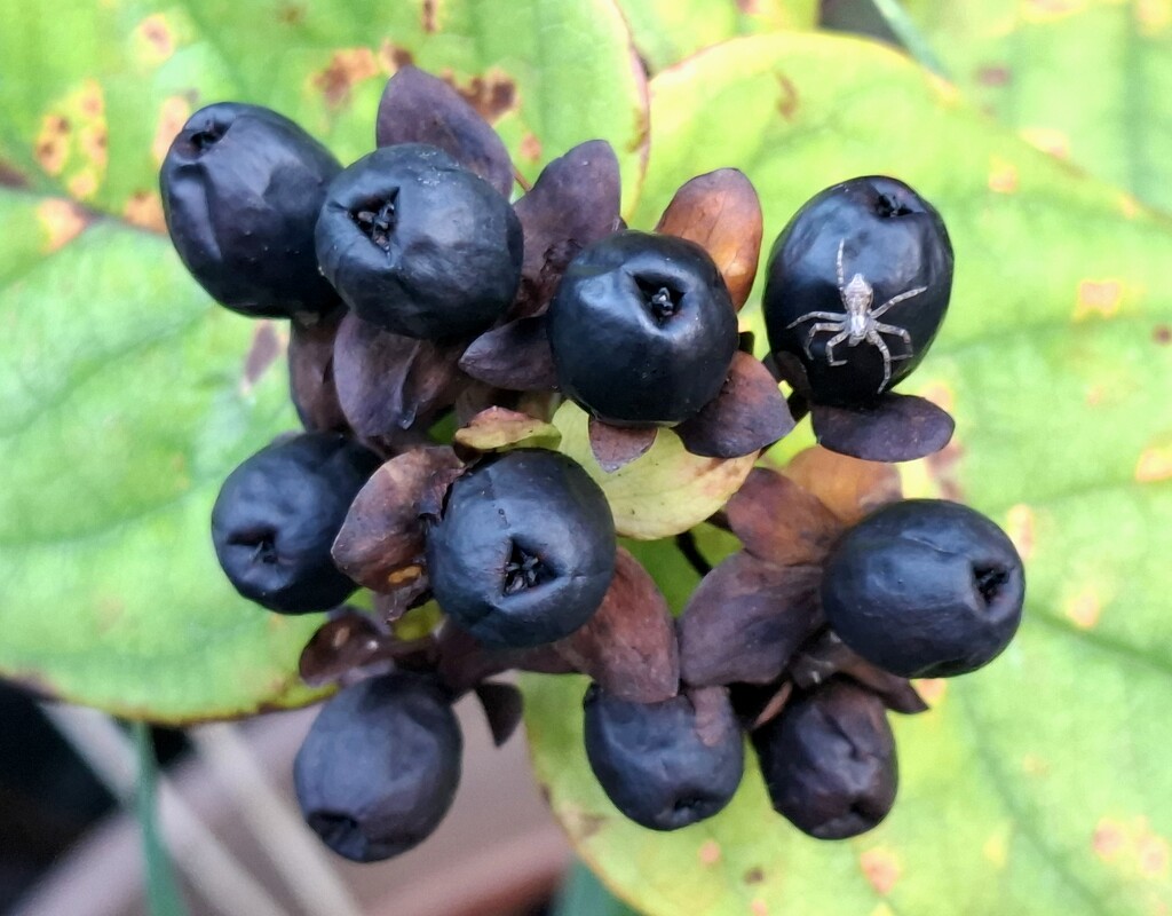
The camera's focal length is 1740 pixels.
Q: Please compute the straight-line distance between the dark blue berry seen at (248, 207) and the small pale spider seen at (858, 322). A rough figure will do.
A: 3 centimetres
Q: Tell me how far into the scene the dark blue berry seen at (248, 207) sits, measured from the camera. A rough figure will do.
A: 8 centimetres
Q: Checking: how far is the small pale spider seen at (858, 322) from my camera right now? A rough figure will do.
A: 8 centimetres
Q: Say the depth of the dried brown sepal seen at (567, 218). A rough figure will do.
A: 8 centimetres
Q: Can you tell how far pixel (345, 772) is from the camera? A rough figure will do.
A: 9 centimetres
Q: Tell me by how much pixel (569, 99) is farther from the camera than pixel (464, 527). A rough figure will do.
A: 3 centimetres
